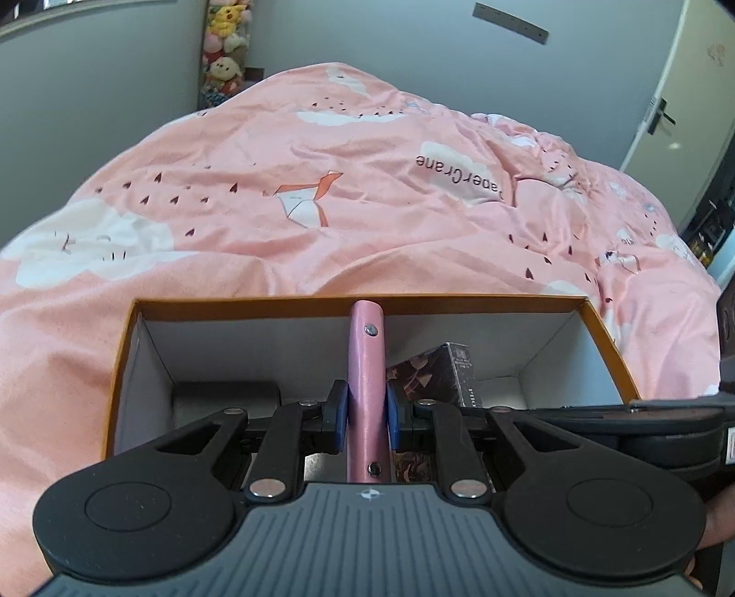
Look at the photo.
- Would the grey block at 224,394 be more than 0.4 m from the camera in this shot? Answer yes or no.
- No.
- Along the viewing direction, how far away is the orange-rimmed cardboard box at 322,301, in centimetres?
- Around 17.1 cm.
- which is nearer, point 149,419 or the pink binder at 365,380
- The pink binder at 365,380.
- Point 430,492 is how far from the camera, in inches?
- Around 2.3 in.
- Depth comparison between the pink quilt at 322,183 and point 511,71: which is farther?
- Point 511,71.
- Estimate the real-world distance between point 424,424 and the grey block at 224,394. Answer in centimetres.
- Around 15.3 cm.
